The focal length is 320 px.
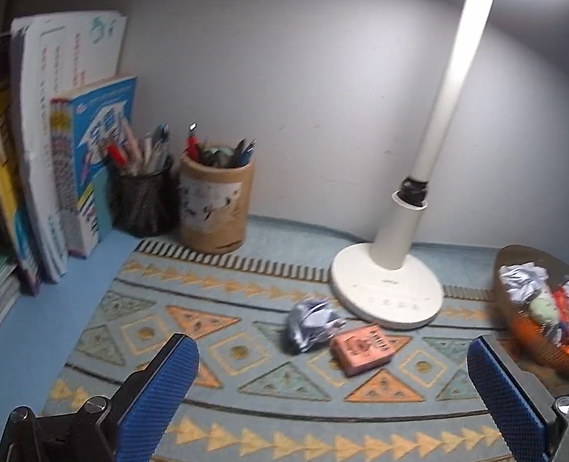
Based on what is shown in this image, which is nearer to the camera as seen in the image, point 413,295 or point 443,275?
point 413,295

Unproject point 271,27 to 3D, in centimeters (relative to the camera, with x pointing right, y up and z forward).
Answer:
(-2.6, 25.9, 35.2)

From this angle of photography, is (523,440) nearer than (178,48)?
Yes

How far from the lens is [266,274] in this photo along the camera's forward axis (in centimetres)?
41.0

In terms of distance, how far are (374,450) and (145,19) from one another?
22.49 inches

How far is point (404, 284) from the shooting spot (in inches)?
15.86

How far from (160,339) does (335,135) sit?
335mm

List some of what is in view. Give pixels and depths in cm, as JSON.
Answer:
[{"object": "crumpled paper ball", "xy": [309, 325], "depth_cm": 30.6}, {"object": "pink eraser", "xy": [363, 348], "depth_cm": 30.2}, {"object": "white desk lamp", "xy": [387, 298], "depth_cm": 37.6}, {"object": "patterned mat", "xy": [282, 444], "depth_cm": 22.6}]

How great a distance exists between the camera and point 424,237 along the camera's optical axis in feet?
1.613

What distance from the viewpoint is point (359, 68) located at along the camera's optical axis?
37.0 centimetres

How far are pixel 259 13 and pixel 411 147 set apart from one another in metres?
0.279

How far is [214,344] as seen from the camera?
1.006ft

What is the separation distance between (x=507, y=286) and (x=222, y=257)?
0.378 meters

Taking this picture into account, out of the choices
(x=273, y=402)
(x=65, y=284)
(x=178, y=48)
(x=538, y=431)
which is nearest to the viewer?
(x=538, y=431)

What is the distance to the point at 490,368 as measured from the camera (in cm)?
7.8

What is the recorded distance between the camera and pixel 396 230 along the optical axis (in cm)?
39.7

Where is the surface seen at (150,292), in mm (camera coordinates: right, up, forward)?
(-159, -70, 351)

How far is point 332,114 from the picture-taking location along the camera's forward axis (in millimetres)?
407
